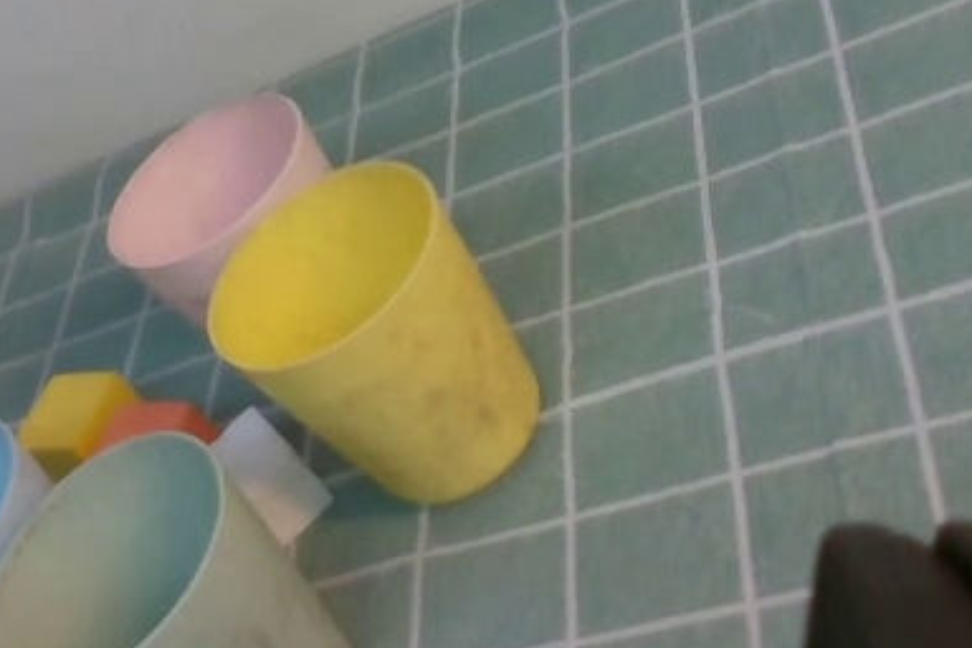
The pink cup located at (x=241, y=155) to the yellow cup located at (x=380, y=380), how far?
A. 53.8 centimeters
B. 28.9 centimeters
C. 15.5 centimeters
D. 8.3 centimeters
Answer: C
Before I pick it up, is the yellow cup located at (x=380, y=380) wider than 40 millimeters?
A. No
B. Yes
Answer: B
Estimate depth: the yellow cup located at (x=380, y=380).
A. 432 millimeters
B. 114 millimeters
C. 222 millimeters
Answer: A
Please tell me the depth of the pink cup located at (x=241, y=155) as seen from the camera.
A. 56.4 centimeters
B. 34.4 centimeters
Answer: A
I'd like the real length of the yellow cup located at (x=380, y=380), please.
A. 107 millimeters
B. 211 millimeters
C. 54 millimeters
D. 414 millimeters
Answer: A
